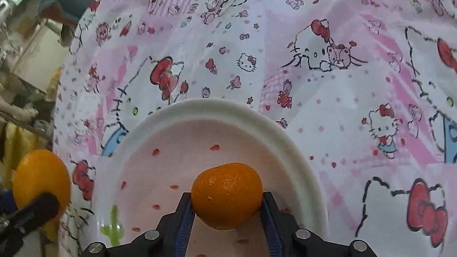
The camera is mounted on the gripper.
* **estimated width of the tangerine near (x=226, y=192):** 4.2 centimetres
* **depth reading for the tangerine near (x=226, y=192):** 10.1 centimetres
